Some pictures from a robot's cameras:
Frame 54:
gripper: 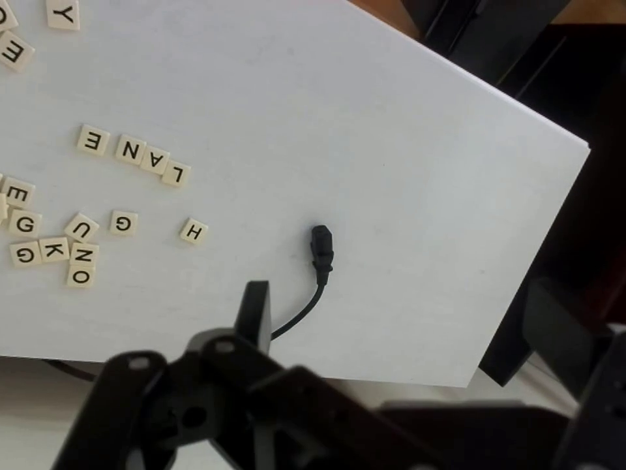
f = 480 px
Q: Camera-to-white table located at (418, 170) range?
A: About 0.489 m.
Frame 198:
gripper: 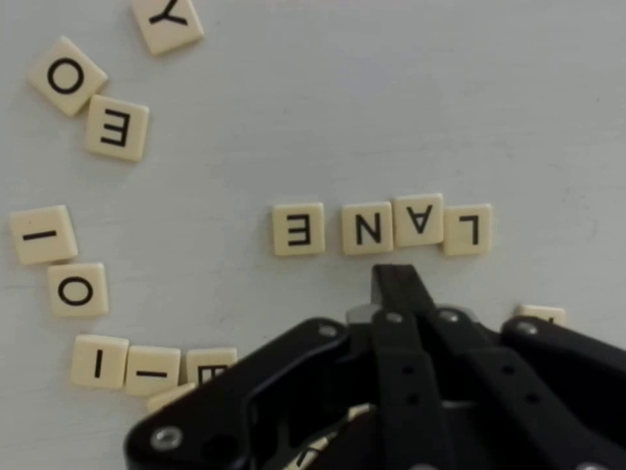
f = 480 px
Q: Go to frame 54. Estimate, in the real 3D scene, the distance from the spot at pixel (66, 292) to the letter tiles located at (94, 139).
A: My estimate is 0.126 m.
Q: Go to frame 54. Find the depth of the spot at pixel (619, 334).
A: It's roughly 0.121 m from the lens.
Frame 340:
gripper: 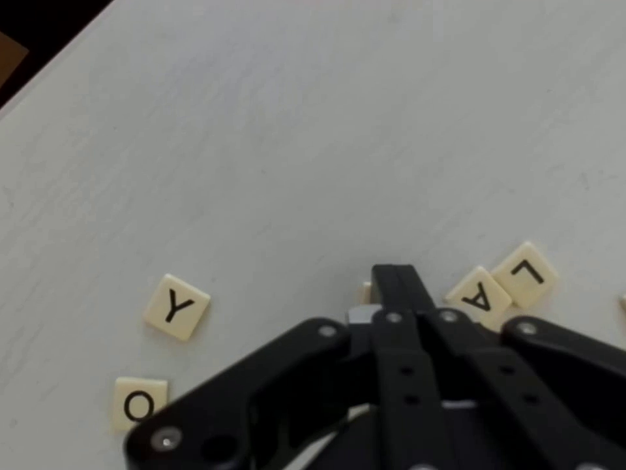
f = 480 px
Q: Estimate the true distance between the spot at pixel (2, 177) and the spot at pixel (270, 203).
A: Looks like 0.096 m.
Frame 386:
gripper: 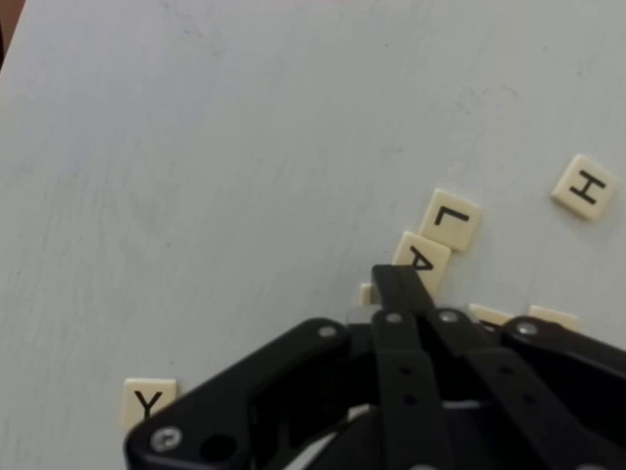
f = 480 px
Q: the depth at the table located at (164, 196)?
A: Looks like 0.177 m.
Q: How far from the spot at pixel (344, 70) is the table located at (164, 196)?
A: Around 0.082 m.
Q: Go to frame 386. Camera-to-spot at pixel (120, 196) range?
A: Roughly 0.176 m.
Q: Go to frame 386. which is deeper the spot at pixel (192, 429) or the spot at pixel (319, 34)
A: The spot at pixel (319, 34) lies farther out.
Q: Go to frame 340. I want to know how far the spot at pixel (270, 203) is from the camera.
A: The depth is 0.176 m.
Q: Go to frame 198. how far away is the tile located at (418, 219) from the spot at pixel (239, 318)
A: Straight line: 0.077 m.
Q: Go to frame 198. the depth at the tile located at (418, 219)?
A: That's 0.179 m.
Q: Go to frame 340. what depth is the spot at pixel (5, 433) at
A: Roughly 0.175 m.
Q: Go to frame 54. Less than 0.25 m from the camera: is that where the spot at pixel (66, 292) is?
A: no
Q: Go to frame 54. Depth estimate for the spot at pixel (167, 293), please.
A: I'd estimate 0.421 m.
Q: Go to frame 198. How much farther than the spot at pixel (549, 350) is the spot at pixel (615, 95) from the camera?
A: by 0.070 m
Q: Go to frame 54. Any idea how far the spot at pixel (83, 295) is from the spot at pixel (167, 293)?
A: Roughly 0.067 m.
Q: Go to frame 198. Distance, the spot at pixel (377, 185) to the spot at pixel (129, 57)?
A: The distance is about 0.096 m.
